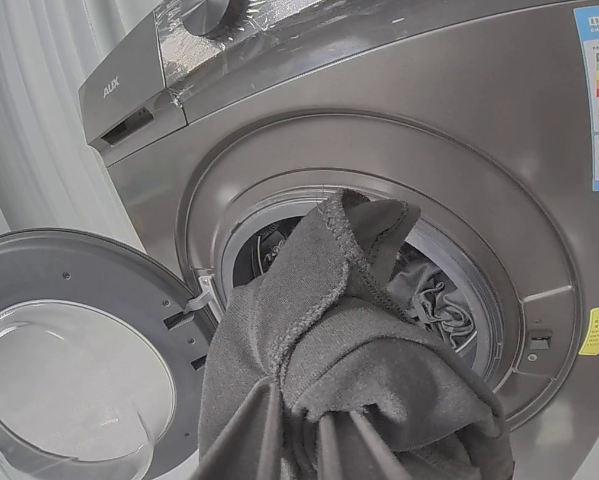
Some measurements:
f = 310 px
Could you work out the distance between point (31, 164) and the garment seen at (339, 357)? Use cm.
The distance of point (31, 164) from the garment seen at (339, 357) is about 258.6cm.

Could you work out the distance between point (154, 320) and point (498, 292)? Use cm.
The distance of point (154, 320) from point (498, 292) is about 38.7cm.

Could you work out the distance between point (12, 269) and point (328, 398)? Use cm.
The distance of point (12, 269) from point (328, 398) is about 41.4cm.

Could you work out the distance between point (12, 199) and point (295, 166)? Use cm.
The distance of point (12, 199) from point (295, 166) is about 340.4cm.

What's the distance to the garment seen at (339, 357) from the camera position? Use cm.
The z-distance from the camera to the garment seen at (339, 357) is 7.7cm.

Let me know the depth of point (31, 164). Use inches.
Looking through the camera, point (31, 164) is about 67.4in away.

